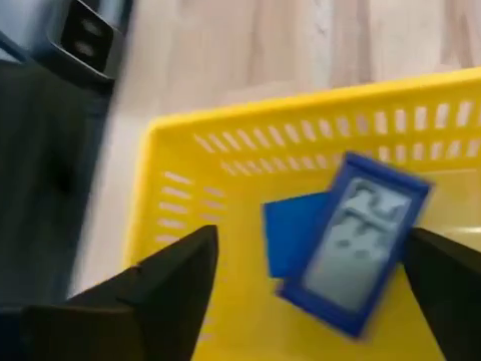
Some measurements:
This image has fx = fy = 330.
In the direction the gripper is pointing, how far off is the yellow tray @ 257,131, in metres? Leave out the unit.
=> 0.042
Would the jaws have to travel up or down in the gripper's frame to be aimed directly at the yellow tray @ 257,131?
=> up
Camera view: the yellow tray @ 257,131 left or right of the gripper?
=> left
